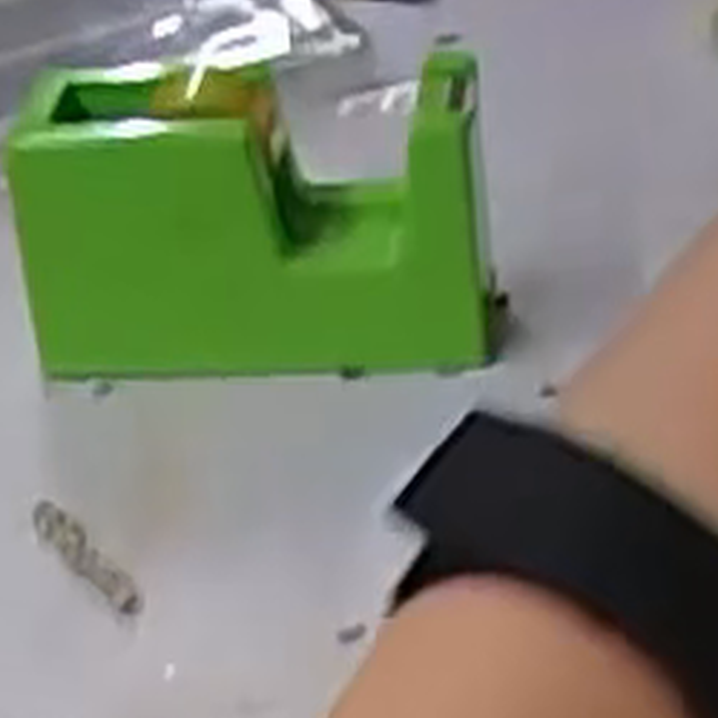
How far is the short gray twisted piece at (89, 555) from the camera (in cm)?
53.0
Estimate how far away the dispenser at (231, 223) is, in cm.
59.5
